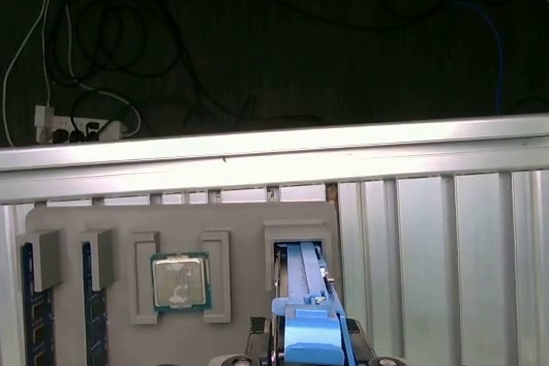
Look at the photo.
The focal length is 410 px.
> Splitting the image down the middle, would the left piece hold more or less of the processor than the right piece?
More
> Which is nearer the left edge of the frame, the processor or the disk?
The processor
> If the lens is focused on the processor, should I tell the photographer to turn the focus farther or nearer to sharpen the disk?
Nearer
